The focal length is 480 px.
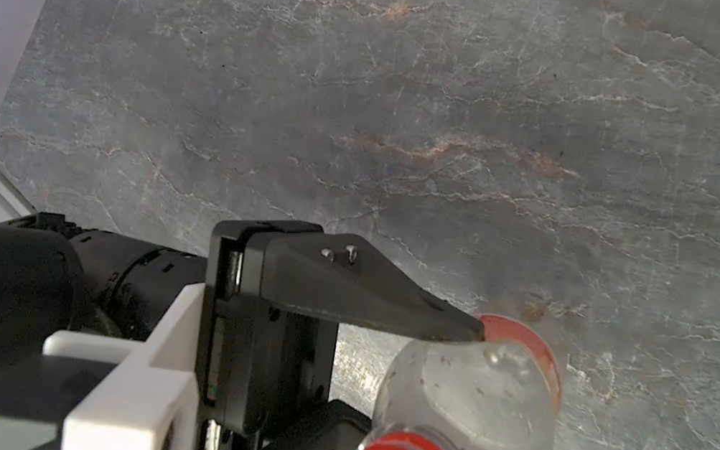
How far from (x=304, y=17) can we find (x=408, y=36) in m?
0.099

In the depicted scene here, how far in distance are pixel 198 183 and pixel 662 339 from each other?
0.383 m

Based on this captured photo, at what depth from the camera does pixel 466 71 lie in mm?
354

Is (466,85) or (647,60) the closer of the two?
(647,60)

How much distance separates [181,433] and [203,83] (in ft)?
1.260

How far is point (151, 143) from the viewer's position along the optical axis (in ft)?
1.564

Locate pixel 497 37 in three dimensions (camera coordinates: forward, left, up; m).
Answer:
(0.346, -0.100, 0.127)

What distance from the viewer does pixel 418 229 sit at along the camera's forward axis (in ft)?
1.177

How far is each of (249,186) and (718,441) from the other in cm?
37.3

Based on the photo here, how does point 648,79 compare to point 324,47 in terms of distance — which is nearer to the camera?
point 648,79

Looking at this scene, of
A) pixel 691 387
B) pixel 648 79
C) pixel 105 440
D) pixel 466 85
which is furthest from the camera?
pixel 466 85

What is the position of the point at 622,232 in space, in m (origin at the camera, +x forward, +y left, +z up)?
(0.302, -0.170, -0.004)

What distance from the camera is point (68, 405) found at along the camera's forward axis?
0.381 ft

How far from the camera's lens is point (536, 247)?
32.3cm

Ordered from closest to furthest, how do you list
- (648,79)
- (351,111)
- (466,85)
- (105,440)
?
(105,440) → (648,79) → (466,85) → (351,111)

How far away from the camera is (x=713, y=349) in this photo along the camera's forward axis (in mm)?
277

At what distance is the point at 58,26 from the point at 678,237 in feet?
2.048

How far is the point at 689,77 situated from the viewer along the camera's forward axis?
0.963 ft

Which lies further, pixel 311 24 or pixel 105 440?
pixel 311 24

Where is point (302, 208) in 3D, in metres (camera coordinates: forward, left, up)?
(0.402, 0.046, 0.013)

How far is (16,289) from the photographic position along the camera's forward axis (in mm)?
187

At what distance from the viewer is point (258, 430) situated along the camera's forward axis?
18.8cm

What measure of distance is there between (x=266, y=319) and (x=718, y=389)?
271 millimetres
